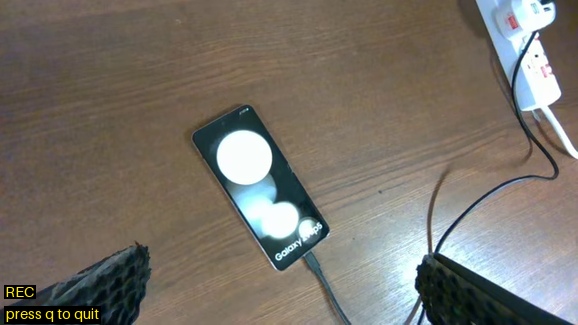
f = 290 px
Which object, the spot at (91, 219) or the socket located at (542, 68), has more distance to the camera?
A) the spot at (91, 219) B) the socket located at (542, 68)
B
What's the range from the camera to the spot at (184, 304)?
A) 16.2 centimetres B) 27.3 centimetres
B
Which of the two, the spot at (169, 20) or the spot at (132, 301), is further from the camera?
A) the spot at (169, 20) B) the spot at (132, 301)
A
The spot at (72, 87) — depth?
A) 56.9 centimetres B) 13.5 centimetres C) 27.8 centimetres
C
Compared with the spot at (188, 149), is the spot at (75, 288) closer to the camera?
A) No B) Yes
B
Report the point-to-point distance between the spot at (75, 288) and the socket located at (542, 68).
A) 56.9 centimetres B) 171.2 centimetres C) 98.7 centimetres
A
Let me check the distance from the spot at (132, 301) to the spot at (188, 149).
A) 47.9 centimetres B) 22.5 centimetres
B
